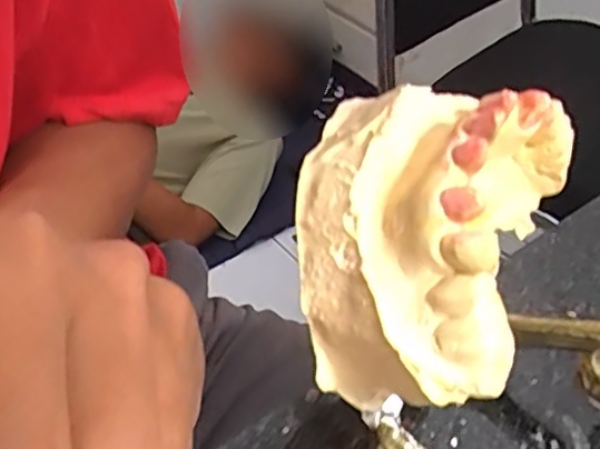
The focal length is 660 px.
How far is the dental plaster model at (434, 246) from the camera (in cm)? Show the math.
Endpoints: (426, 86), (426, 405)
Actual size ≈ 5.8 cm
Size in the image = 405 - 86 = 319 px
Depth = focal length × actual size / size in the image = 660 × 5.8 / 319 = 12.0 cm
